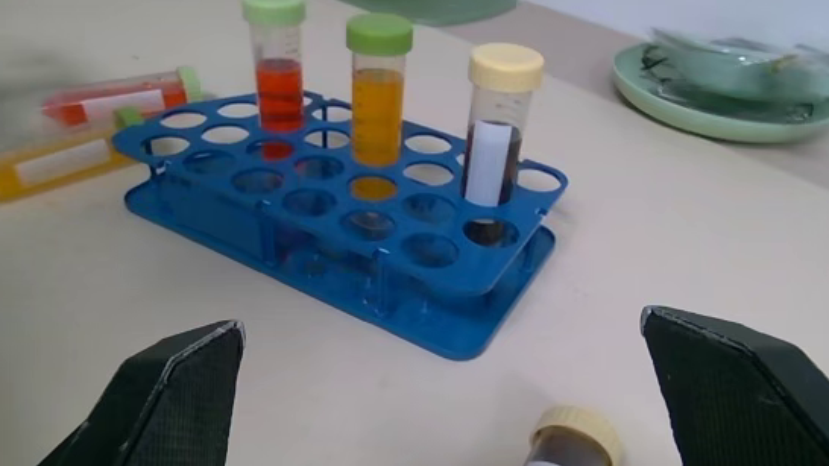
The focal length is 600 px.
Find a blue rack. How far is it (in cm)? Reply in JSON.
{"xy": [267, 199], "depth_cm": 30.5}
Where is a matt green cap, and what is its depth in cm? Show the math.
Location: (383, 35)
Endpoints: (346, 34), (412, 34)
Apparent span = 412 - 346 = 66 px
Actual span ≈ 3.4 cm
Depth = focal length · actual span / apparent span = 600 · 3.4 / 66 = 30.9 cm
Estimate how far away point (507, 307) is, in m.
0.311
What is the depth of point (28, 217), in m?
0.361
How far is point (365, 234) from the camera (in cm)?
30.2
